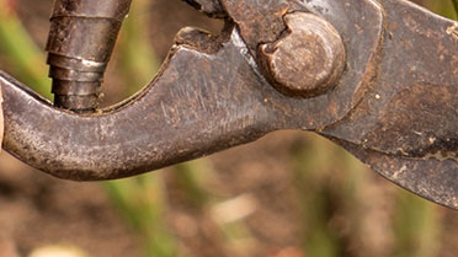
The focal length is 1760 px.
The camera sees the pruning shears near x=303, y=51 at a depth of 26 centimetres.
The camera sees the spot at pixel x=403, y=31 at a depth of 27 centimetres.
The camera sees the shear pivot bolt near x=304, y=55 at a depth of 26 centimetres.
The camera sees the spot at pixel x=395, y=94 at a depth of 27 centimetres.
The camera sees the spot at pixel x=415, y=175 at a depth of 27 centimetres.
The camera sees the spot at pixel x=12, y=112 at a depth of 27 centimetres.
